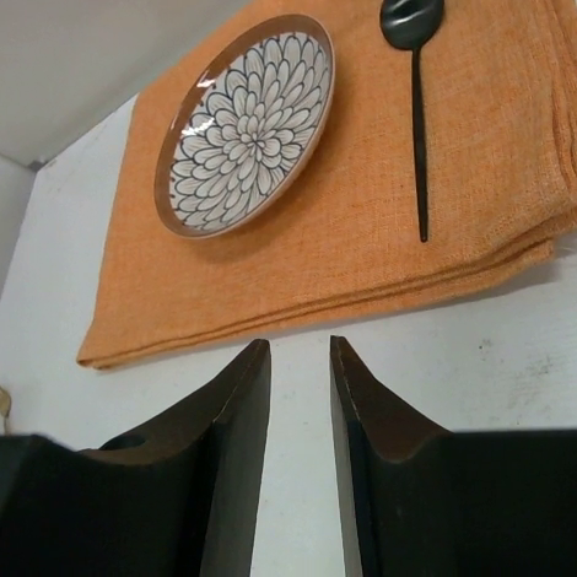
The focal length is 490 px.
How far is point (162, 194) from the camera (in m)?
0.436
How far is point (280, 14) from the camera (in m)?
0.463
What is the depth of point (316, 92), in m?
0.381
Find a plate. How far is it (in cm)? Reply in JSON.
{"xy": [244, 125], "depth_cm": 43.6}
